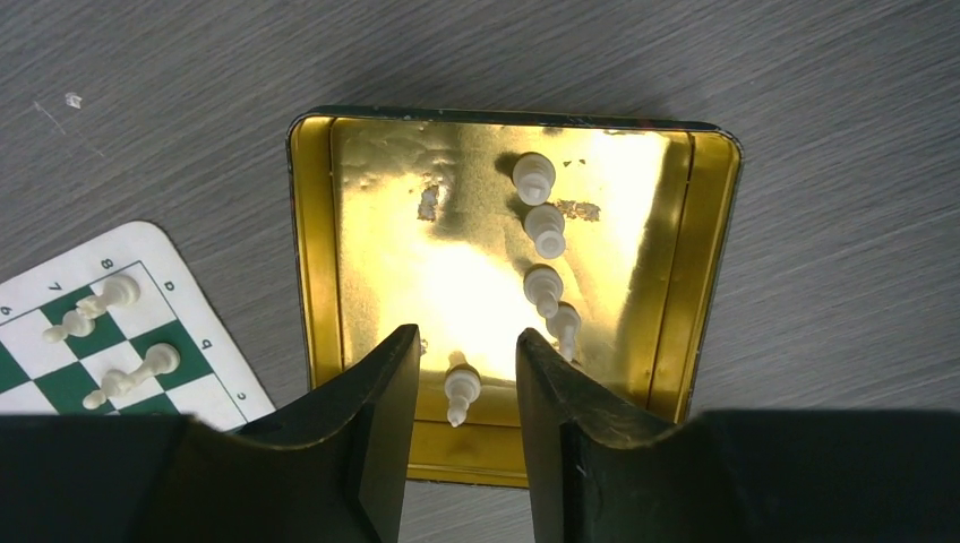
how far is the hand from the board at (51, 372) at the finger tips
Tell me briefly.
About 291 mm from the board.
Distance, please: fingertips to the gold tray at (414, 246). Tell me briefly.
About 107 mm from the gold tray.
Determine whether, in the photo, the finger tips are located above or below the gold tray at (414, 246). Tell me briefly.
In the photo, the finger tips are below the gold tray at (414, 246).
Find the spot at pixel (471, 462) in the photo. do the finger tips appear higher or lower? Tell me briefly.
The finger tips are higher in the photo.
